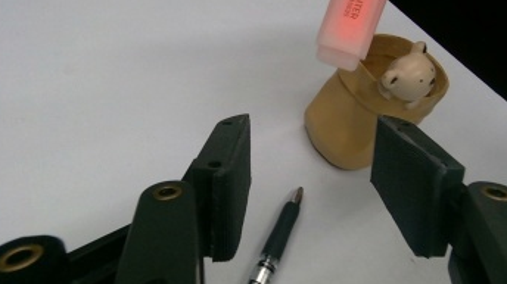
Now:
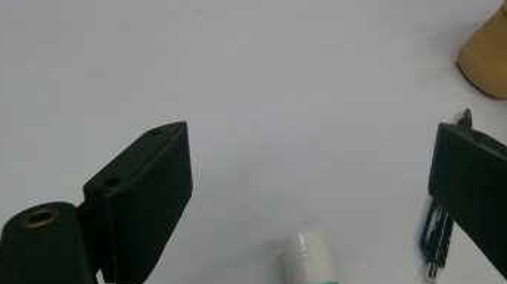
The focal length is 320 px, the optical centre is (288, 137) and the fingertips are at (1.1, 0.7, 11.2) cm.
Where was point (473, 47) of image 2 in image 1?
[316, 111]
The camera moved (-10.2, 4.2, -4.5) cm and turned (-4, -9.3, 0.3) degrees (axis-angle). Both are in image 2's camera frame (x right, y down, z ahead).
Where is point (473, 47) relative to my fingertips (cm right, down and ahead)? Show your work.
Same point in image 1: (316, 111)
Lens distortion: small
Corrected for the turn = (316, 111) rotated by (4, 9.3, -0.3) degrees = (370, 87)
Parallax in x = 370 - 473 = -103 px
Pixels from centre = 370 - 288 = 82 px
Depth = (focal length × move right - pixels from centre × move ahead) / parallax = (320 × (-10.2) - 82 × (-4.5)) / (-103) = (-3264 - (-369)) / (-103) = -2895 / (-103) = 28.1 cm
Right of the camera ≈ 16.4 cm
Down from the camera ≈ -8.0 cm
From the fingertips = (right, down, depth) - fingertips = (16.4, -8.0, 28.1) - (1.1, 0.7, 11.2) = (15.3, -8.7, 16.9) cm
Between the fingers? no
